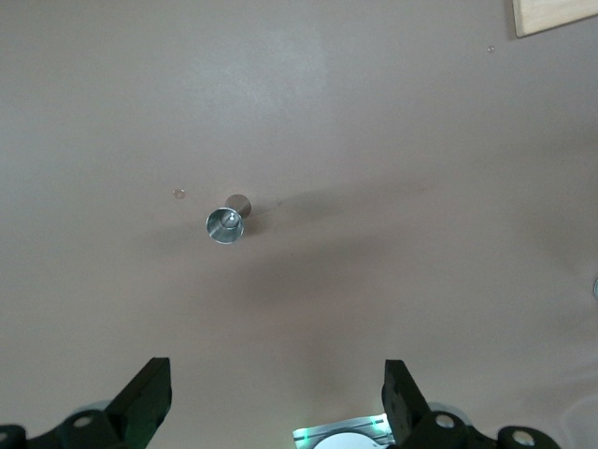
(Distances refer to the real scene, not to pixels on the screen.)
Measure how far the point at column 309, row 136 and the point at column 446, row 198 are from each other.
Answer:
They're about 9.5 inches apart.
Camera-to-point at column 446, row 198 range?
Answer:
It's 22.8 inches away.
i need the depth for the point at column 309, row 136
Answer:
Somewhere near 21.5 inches.
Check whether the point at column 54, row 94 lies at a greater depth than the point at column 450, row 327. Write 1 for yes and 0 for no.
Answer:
0
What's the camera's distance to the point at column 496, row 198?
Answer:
About 22.9 inches from the camera.
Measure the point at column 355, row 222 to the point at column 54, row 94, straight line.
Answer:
19.1 inches
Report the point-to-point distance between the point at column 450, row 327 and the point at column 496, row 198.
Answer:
Close to 9.4 inches.
